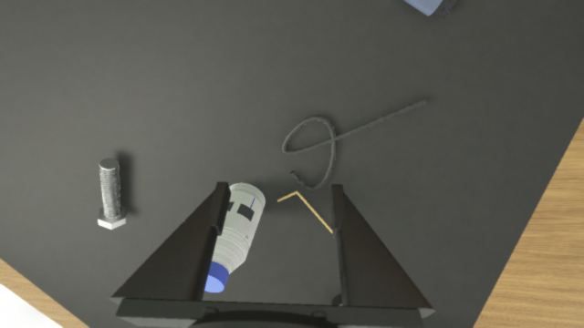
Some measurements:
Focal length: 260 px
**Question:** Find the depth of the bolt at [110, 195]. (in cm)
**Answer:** 32.3cm from the camera.

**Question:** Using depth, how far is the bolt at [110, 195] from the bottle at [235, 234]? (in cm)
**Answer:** It comes to 19.1cm.

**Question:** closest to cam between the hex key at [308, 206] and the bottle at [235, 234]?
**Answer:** I'd say the bottle.

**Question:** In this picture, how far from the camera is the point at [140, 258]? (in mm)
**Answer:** 450mm, roughly.

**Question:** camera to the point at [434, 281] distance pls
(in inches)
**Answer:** That's 13.8in.

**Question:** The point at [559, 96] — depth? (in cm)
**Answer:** Estimated at 19.6cm.

